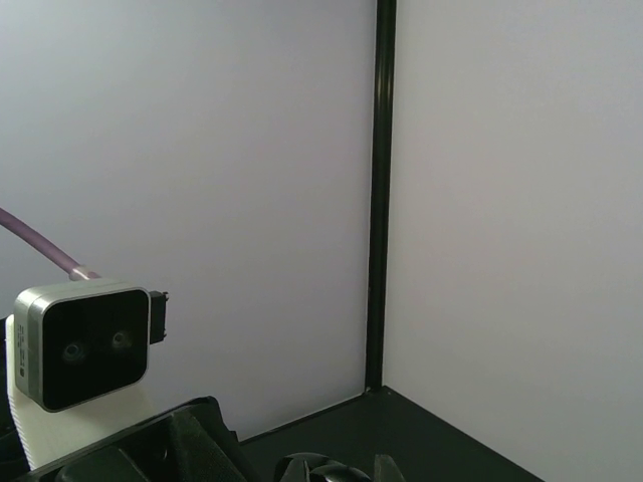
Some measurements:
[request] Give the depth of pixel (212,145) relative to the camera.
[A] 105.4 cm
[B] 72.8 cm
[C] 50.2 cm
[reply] B
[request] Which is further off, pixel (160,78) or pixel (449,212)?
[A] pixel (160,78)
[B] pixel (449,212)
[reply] B
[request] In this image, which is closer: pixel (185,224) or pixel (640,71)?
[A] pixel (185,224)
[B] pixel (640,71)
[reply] B
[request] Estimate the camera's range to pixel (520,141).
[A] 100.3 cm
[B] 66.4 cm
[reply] B
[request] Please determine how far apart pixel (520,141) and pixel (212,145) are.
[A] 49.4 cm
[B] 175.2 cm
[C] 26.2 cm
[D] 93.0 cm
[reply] A
